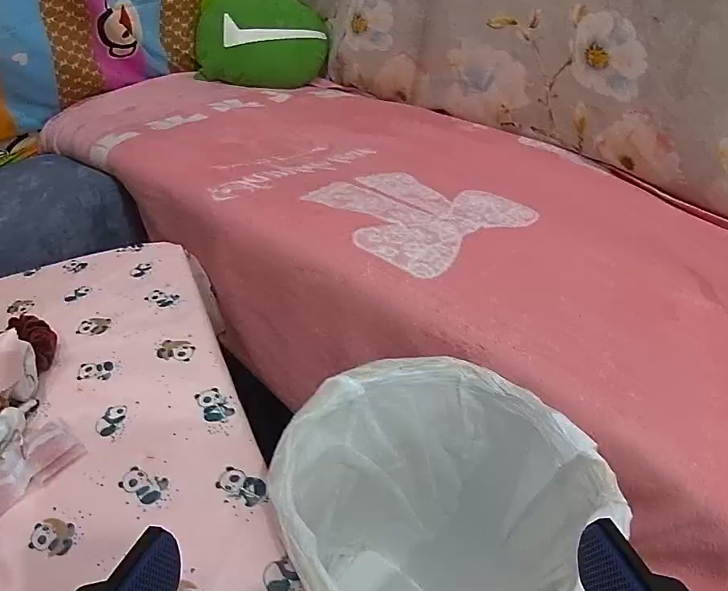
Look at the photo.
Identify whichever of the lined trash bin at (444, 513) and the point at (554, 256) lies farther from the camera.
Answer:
The point at (554, 256) is the more distant one.
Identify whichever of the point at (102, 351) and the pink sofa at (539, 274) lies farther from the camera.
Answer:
The pink sofa at (539, 274) is the more distant one.
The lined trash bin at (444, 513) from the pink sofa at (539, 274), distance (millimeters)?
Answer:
Close to 270 mm.
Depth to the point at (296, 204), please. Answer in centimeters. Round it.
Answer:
Approximately 57 cm.
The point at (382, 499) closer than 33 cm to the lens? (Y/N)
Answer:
N
